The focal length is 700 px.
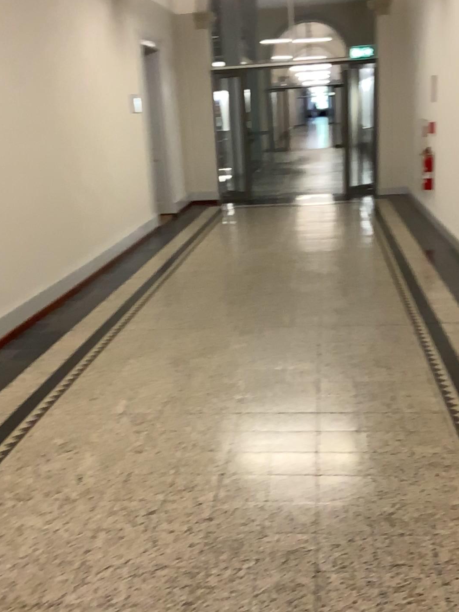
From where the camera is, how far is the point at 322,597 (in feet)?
7.24

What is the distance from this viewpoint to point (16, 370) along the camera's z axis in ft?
14.2

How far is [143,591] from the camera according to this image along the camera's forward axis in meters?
2.29

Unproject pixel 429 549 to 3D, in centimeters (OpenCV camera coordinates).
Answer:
(68, 82, 239)

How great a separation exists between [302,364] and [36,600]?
2.23m

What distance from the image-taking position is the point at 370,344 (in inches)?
173

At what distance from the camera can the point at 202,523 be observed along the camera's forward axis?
264 centimetres

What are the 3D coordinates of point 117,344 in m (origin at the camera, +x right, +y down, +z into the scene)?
(-0.75, 0.26, 4.71)

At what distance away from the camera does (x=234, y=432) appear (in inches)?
132

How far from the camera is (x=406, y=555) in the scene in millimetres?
2366

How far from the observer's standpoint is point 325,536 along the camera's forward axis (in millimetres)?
2505

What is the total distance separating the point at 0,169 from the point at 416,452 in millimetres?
3435

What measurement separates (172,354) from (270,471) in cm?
165

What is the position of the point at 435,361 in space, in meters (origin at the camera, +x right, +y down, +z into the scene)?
(1.20, 0.32, 4.04)

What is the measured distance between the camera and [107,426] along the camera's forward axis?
3506 millimetres
